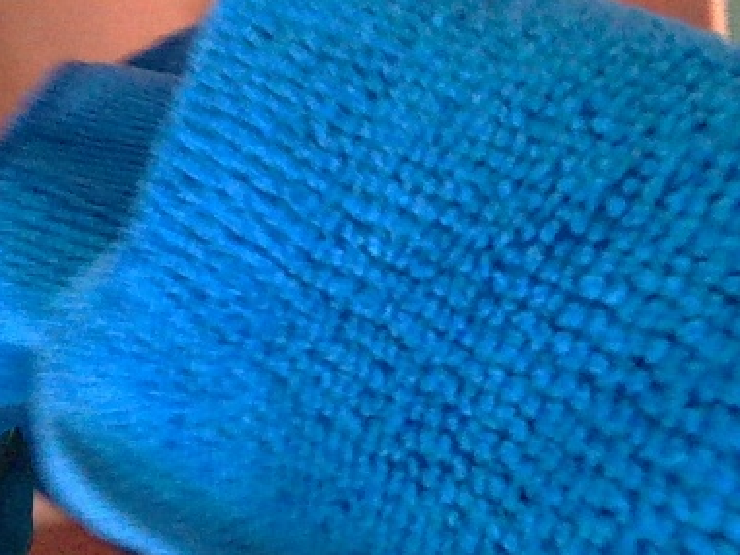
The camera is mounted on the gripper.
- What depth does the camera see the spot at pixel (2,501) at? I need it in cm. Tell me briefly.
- Close to 8.3 cm.
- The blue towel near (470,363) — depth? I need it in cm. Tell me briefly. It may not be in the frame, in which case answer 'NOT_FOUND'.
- It's about 7.3 cm away.
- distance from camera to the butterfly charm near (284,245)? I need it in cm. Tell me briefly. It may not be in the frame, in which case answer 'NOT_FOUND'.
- NOT_FOUND
